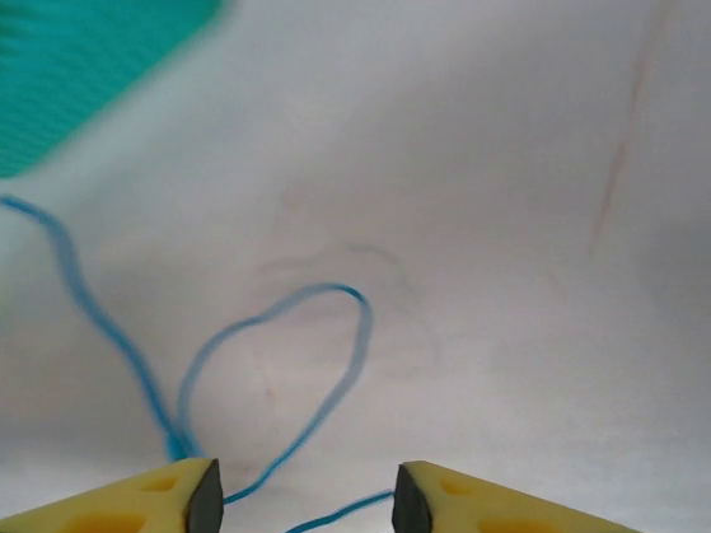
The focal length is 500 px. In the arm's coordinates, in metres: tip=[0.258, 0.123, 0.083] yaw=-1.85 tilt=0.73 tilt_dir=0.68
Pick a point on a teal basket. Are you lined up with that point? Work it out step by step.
Teal basket: at (0, 76)
Going straight down, the gripper lands at: (452, 400)
Error right in the image ~ -0.145 m
Error up in the image ~ 0.109 m
Image right, in the arm's axes = (cos(yaw), sin(yaw)) = (cos(-1.85), sin(-1.85)) = (-0.276, -0.961)
Image up, in the arm's axes = (-sin(yaw), cos(yaw)) = (0.961, -0.276)
Move = error right * image right + error up * image up = -0.145 * (-0.276, -0.961) + 0.109 * (0.961, -0.276) = (0.145, 0.109) m
Target = tip + move = (0.258, 0.123) + (0.145, 0.109) = (0.403, 0.232) m
Length of the move = sqrt(0.145**2 + 0.109**2) = 0.181 m
Lined up (within 0.02 m)? 0.181 >= 0.02, so no
